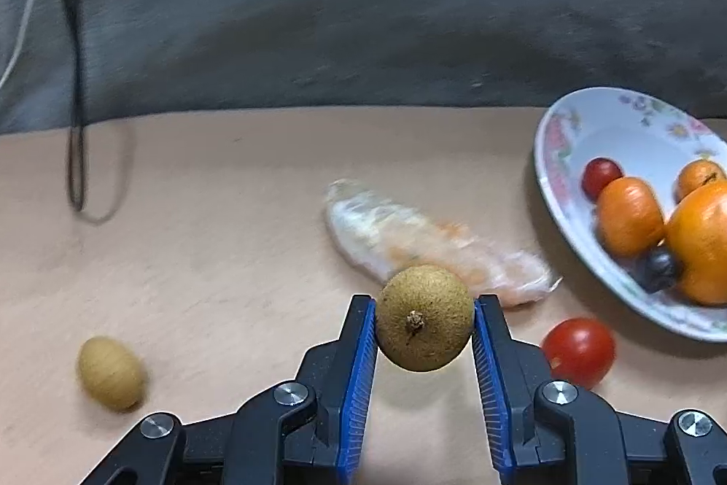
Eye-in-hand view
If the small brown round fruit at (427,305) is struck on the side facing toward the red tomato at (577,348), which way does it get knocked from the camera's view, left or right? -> left
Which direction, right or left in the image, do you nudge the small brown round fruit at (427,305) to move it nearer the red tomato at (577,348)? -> right
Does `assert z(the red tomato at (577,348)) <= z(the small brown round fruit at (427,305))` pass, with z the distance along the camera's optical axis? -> no
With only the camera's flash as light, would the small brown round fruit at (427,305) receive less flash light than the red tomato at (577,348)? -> no
